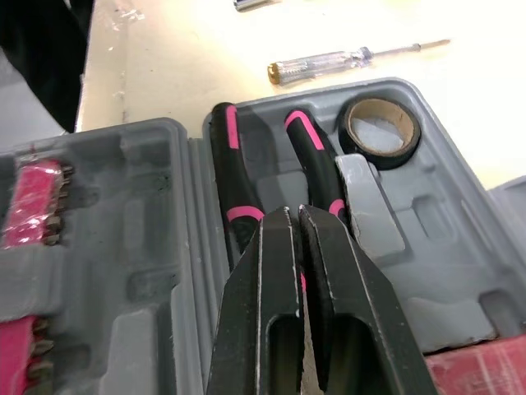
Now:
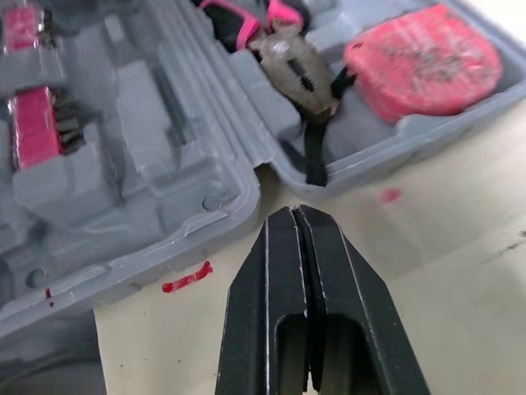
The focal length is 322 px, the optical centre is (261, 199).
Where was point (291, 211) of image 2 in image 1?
on the gripper
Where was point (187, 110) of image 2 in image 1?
out of view
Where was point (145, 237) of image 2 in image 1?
out of view
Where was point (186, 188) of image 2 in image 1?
out of view
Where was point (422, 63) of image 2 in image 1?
out of view
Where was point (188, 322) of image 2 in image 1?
out of view
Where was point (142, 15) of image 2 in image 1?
[171, 224]
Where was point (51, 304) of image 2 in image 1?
out of view
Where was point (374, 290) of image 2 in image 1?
on the gripper
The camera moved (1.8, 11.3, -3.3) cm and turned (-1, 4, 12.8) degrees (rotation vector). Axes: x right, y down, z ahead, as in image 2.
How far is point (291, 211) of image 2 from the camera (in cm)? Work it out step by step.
Match in image 1: it moves with the camera, so can't triangulate
Estimated depth ≈ 9.8 cm
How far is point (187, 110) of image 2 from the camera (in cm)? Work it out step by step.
Match in image 1: out of view, so can't triangulate
Estimated depth ≈ 13.1 cm
